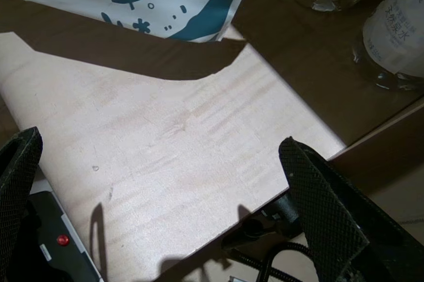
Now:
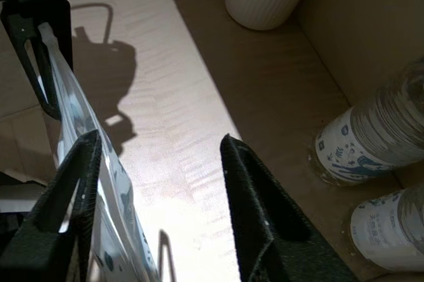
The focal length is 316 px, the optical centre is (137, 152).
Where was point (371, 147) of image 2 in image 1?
out of view
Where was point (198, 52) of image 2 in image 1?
out of view
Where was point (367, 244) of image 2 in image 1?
[390, 50]
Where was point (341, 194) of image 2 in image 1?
[344, 21]
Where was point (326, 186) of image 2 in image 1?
[323, 17]
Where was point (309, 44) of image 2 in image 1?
out of view
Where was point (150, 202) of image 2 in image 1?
[113, 95]
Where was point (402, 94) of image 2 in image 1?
out of view
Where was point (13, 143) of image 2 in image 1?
[6, 138]
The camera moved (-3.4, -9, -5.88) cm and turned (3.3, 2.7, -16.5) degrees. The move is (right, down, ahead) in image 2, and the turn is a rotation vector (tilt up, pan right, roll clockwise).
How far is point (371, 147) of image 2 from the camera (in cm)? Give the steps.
Match in image 1: out of view, so can't triangulate
Estimated depth: about 26.6 cm
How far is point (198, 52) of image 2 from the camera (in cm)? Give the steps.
Match in image 1: out of view, so can't triangulate
Estimated depth: about 39.9 cm
